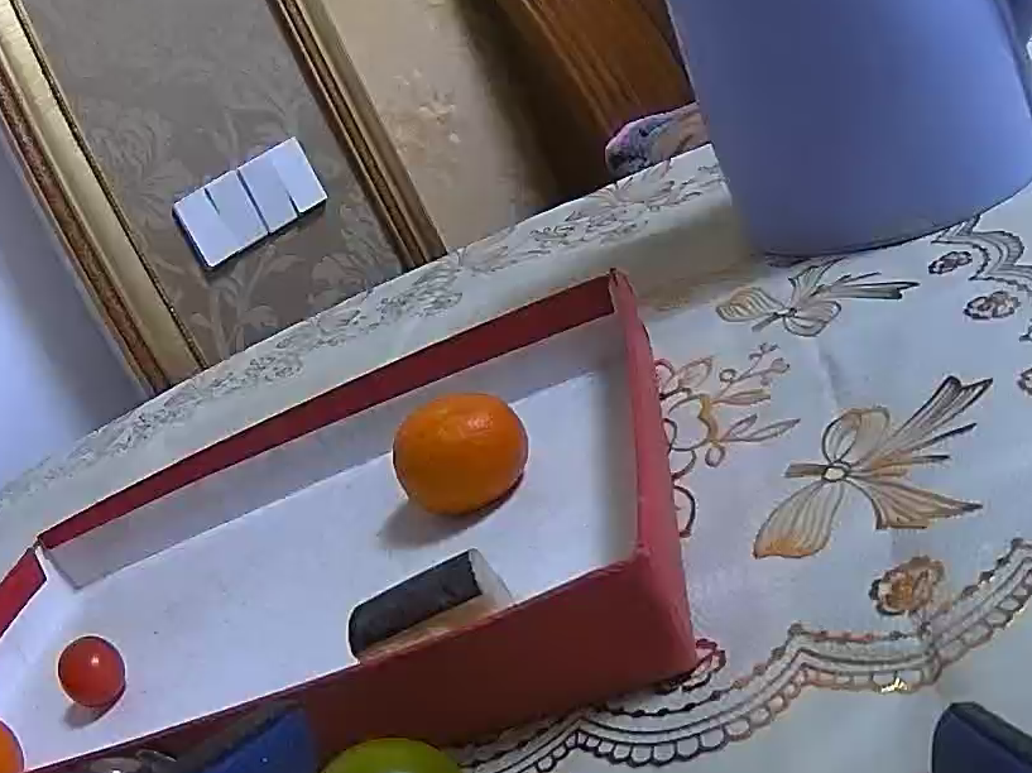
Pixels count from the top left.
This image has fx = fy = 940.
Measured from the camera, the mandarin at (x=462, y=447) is 291 mm away.
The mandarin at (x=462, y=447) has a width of 43 mm.
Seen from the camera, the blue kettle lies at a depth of 334 mm.
